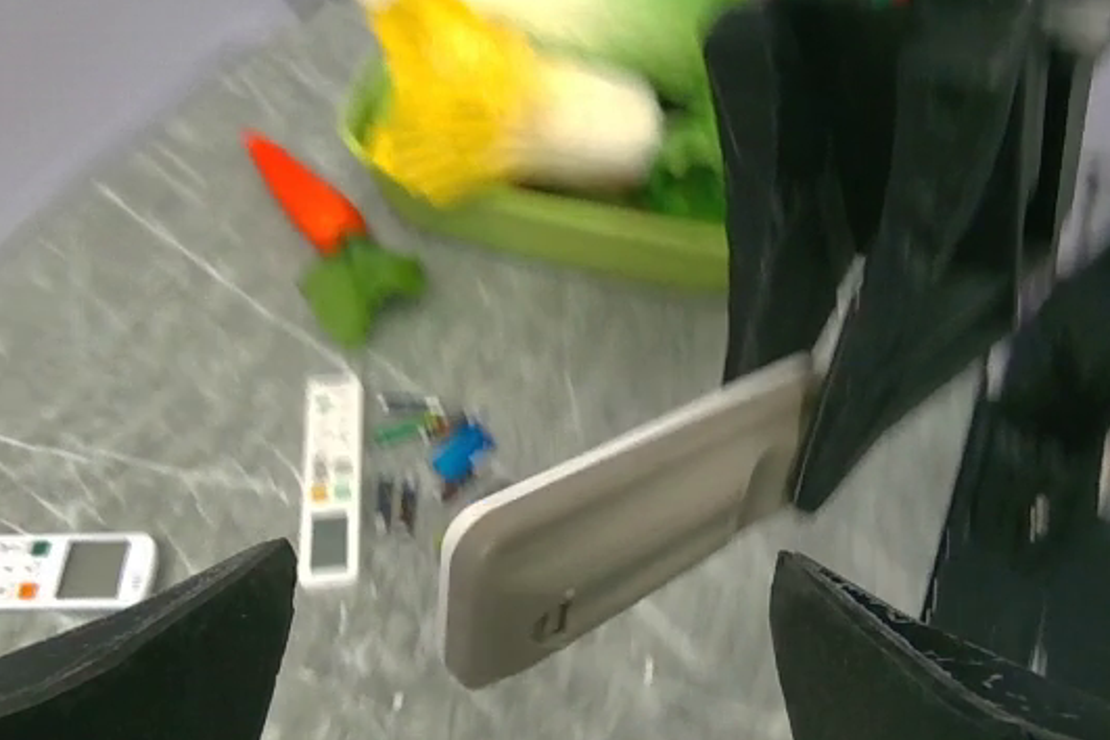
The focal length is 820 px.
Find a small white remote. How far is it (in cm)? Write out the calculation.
Location: (11, 571)
Edges: (28, 536), (28, 609)
Apparent size = 609 − 536 = 73 px
True size ≈ 4.5 cm
Depth = focal length × true size / apparent size = 820 × 4.5 / 73 = 50.5 cm
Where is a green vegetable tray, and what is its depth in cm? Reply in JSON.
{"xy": [605, 237], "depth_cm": 55.7}
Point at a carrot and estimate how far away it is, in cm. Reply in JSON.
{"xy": [312, 203], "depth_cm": 61.1}
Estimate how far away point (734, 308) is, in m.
0.219
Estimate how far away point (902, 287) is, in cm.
18.6
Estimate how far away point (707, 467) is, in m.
0.193
